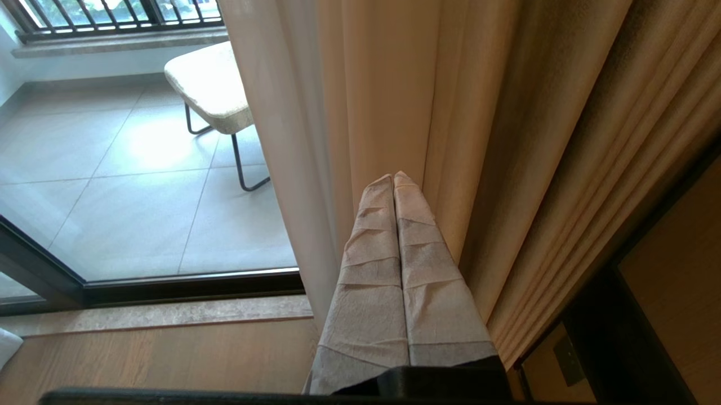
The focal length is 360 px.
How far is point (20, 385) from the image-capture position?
106.7 cm

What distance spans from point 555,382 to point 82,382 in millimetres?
1244

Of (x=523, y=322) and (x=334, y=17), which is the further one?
(x=523, y=322)

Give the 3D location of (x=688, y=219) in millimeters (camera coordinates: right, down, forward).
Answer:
(465, 1, 528)

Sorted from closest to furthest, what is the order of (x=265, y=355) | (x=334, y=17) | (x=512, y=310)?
(x=334, y=17)
(x=512, y=310)
(x=265, y=355)

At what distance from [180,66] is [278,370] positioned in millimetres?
1149

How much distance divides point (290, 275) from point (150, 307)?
46.9 cm

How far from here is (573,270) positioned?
2.098ft

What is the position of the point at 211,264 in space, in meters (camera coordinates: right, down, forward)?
(-0.503, 0.159, 1.213)

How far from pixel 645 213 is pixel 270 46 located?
59.4 cm

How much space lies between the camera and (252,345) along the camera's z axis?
1.07 m

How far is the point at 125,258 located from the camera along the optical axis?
1258 millimetres

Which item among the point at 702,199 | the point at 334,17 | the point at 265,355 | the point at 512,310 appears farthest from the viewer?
the point at 265,355

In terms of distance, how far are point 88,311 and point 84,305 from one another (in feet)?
0.08

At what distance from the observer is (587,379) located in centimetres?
69.7

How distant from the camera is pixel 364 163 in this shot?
443 millimetres

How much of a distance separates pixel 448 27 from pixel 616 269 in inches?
21.74

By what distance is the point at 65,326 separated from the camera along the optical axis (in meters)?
1.17

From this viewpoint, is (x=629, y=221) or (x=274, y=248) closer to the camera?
(x=629, y=221)

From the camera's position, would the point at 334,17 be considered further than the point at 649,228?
No

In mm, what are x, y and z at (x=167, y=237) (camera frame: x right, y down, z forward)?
(-685, 73, 1278)

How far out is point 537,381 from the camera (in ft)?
2.97

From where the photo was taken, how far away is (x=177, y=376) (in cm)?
104.2
